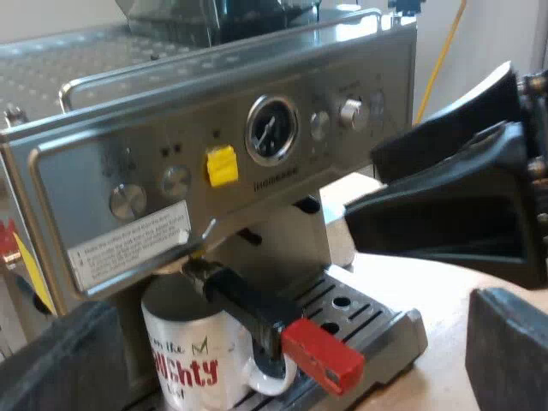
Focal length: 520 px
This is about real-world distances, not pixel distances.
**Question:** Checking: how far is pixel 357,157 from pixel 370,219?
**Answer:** 20.3 centimetres

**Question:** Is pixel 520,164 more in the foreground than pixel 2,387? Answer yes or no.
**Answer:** no

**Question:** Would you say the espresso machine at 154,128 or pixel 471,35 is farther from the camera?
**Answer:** pixel 471,35

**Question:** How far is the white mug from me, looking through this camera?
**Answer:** 39.2 centimetres

